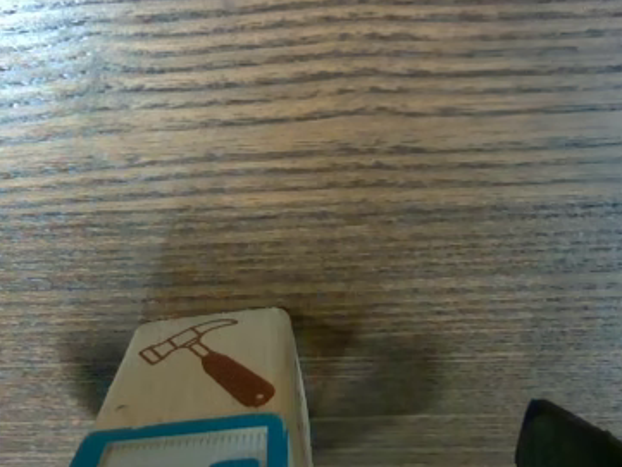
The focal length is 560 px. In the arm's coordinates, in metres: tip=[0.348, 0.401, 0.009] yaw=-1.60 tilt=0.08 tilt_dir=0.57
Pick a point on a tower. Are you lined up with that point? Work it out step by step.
Tower: at (207, 376)
Going straight down, the gripper lands at: (260, 365)
Error right in the image ≈ -0.007 m
Error up in the image ≈ 0.010 m
Image right, in the arm's axes = (cos(yaw), sin(yaw)) = (cos(-1.60), sin(-1.60)) = (-0.029, -1.000)
Image up, in the arm's axes = (-sin(yaw), cos(yaw)) = (1.000, -0.029)
Move = error right × image right + error up × image up = -0.007 × (-0.029, -1.000) + 0.010 × (1.000, -0.029) = (0.010, 0.007) m
Target = tip + move = (0.348, 0.401) + (0.010, 0.007) = (0.358, 0.408) m
Length of the move = √(0.010² + 0.007²) = 0.012 m
Lined up (within 0.02 m)? 0.012 < 0.02, so yes
